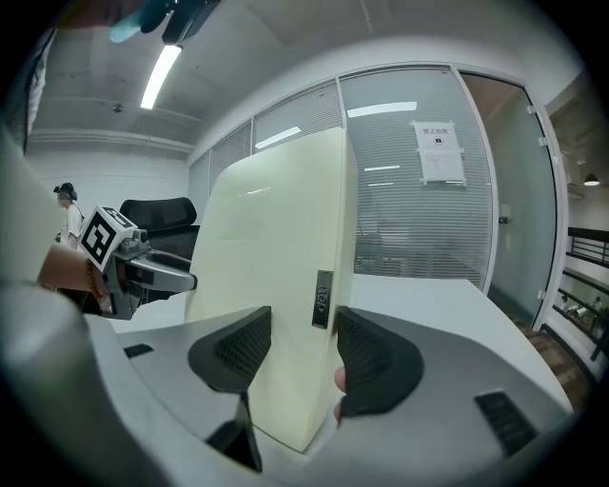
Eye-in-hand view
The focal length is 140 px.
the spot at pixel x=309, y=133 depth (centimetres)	100
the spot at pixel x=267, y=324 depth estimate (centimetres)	9
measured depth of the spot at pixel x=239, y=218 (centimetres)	13
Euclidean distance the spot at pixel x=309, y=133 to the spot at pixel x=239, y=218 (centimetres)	121
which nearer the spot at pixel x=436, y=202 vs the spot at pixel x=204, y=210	spot at pixel x=436, y=202
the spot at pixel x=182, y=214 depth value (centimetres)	47
